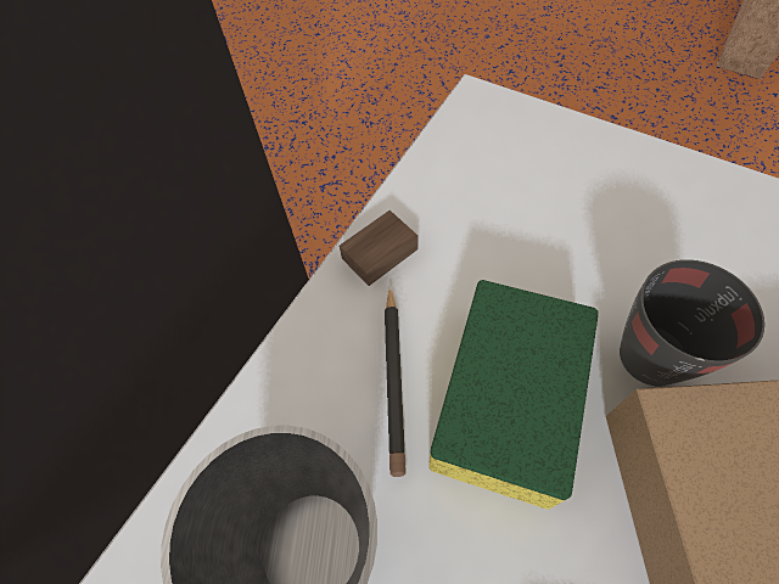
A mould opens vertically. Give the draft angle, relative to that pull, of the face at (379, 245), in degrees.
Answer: about 90°
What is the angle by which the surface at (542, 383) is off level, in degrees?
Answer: about 0°
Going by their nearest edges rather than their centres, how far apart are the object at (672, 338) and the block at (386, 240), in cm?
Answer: about 13.4 cm
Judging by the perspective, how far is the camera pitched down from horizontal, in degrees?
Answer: about 60°
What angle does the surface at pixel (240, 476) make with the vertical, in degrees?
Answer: about 8°
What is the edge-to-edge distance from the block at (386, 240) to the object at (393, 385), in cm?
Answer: about 1.1 cm
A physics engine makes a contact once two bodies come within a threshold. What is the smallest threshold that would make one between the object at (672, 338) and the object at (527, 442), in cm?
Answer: about 1.6 cm
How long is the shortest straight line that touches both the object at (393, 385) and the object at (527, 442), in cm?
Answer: about 1.2 cm
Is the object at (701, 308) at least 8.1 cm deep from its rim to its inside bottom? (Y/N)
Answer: N
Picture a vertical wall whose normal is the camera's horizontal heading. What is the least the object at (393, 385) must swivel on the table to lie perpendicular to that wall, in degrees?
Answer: about 2°
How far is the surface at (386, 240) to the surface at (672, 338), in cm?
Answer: about 18.3 cm
